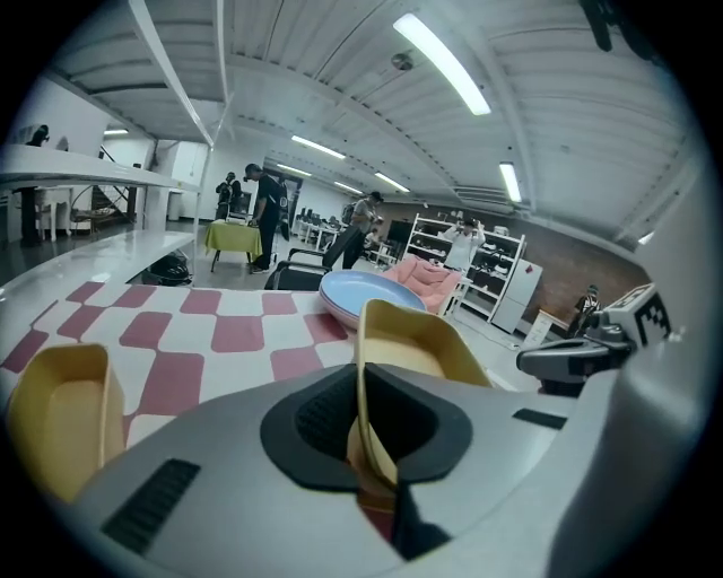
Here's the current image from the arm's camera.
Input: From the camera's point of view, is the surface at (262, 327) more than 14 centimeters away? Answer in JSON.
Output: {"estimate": true}
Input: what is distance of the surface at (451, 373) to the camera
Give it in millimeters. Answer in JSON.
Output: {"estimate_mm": 147}
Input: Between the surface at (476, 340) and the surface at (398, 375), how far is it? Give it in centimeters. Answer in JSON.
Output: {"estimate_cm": 289.3}
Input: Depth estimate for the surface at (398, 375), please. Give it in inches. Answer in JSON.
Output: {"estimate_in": 3.5}
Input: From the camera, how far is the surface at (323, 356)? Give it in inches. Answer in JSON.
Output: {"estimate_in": 9.0}
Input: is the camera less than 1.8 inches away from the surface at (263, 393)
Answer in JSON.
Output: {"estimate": false}
